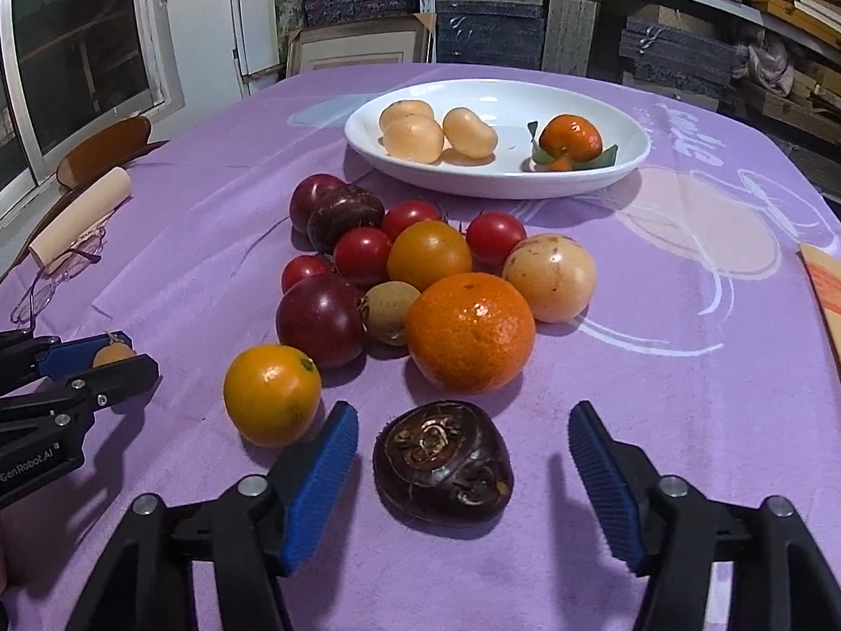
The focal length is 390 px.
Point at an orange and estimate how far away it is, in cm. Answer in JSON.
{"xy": [469, 326], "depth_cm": 13.2}
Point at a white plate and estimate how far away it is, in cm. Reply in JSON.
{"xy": [508, 104], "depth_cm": 38.6}
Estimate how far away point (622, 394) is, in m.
0.158
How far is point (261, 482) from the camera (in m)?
0.071
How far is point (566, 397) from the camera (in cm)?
15.7
